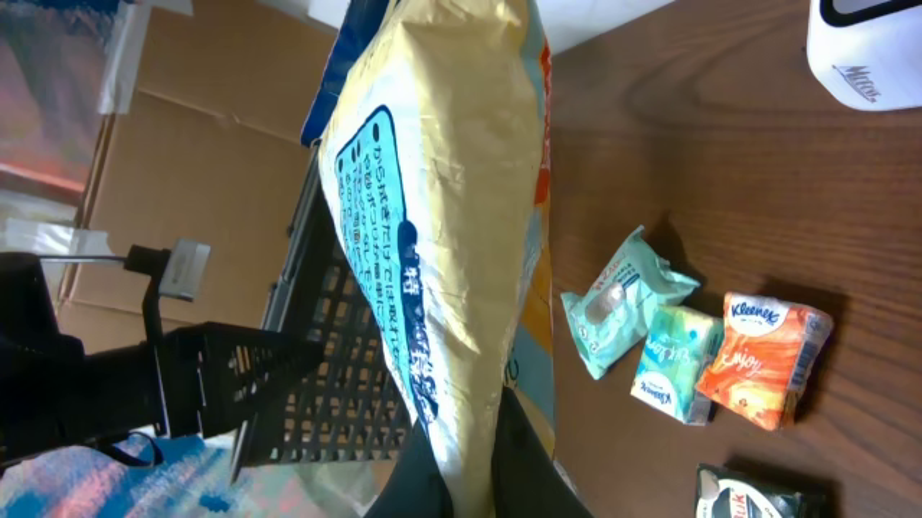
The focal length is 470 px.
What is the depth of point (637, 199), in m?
0.443
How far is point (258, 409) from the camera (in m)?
0.303
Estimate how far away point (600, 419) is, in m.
0.415
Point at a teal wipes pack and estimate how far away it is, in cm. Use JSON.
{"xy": [638, 287], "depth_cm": 36.9}
